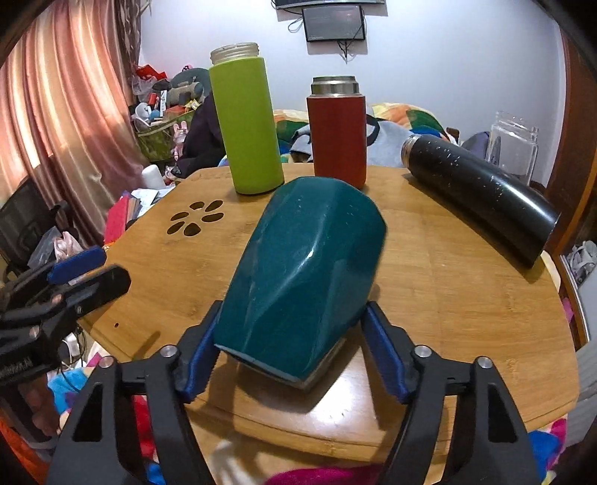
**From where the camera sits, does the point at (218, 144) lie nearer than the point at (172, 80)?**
Yes

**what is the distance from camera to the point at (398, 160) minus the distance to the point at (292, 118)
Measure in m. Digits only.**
-0.373

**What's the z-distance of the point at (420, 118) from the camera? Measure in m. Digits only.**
0.674

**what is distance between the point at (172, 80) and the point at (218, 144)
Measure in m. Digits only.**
1.335

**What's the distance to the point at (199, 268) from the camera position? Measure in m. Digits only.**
0.187

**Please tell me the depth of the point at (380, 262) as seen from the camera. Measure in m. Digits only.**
0.166

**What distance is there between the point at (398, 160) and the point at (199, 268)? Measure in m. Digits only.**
0.422

